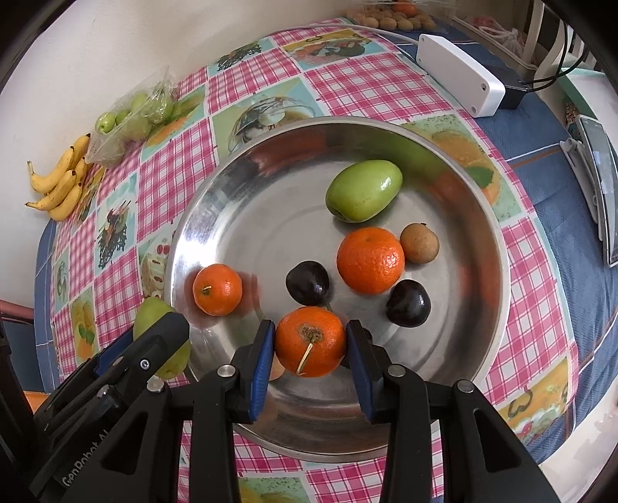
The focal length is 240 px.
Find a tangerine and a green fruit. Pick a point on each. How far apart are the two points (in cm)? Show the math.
Tangerine: at (310, 343), depth: about 10.3 cm
Green fruit: at (363, 190), depth: about 13.6 cm
Gap across the image: about 8.7 cm
Depth gap = 13.6 - 10.3 = 3.3 cm
Straight-line distance = sqrt(gap across the image^2 + depth gap^2) = sqrt(8.7^2 + 3.3^2) = 9.3 cm
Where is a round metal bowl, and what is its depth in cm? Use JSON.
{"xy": [491, 217], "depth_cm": 11.1}
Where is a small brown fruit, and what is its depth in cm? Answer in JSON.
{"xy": [419, 243], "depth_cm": 13.1}
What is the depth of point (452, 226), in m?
0.139
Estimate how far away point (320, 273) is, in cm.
14.3
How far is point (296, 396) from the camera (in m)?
0.149
